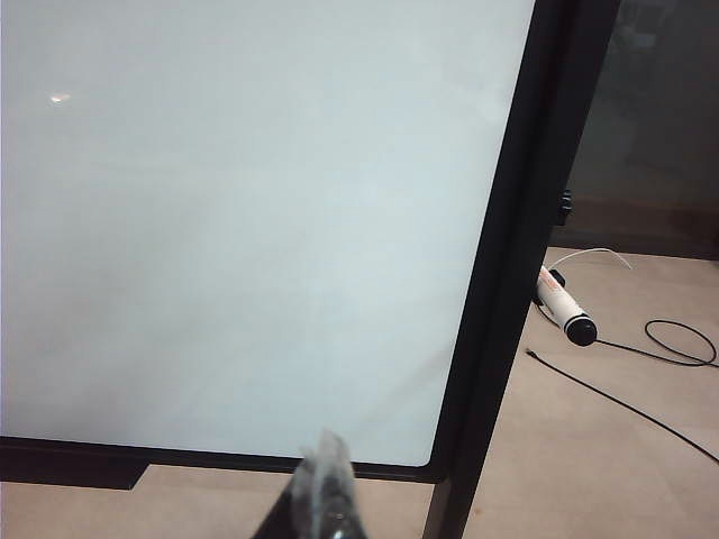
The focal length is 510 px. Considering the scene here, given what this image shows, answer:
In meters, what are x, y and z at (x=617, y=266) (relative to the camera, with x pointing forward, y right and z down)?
(2.333, 1.143, -0.005)

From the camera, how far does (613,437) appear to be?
4.510 ft

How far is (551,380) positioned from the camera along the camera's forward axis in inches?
61.36

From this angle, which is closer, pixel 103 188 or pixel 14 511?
pixel 103 188

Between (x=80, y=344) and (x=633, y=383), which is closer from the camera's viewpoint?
(x=80, y=344)

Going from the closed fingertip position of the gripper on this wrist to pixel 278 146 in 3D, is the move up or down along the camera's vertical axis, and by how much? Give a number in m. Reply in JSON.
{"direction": "up", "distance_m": 0.104}

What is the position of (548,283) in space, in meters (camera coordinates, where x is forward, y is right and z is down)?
(0.305, 0.109, 0.009)

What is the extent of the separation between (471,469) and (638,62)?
2.178 metres

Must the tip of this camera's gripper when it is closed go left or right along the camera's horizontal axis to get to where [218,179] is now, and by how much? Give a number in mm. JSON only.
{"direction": "left", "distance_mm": 74}

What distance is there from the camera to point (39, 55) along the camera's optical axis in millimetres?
258

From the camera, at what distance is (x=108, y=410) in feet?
1.176

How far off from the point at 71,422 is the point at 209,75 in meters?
0.263

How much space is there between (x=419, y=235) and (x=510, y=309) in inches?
2.87

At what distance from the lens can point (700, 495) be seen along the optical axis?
1.227 meters

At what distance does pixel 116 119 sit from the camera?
27.3 centimetres

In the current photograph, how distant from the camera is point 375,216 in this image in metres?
0.300

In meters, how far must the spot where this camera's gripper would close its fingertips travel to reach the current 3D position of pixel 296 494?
0.012

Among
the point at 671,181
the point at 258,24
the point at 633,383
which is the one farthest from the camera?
the point at 671,181

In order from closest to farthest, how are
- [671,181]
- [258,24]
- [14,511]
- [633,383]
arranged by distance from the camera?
[258,24] < [14,511] < [633,383] < [671,181]

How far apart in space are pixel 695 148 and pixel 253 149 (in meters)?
2.498

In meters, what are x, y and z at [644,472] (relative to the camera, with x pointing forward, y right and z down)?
(1.277, 0.693, 0.509)

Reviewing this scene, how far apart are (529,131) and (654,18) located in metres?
2.172

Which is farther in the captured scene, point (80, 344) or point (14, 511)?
point (14, 511)

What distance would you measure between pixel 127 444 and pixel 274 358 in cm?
13.0

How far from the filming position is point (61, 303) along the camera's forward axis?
32.2cm

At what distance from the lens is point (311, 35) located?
0.255 m

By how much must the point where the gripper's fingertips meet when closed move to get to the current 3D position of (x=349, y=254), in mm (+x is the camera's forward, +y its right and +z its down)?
(216, -1, -45)
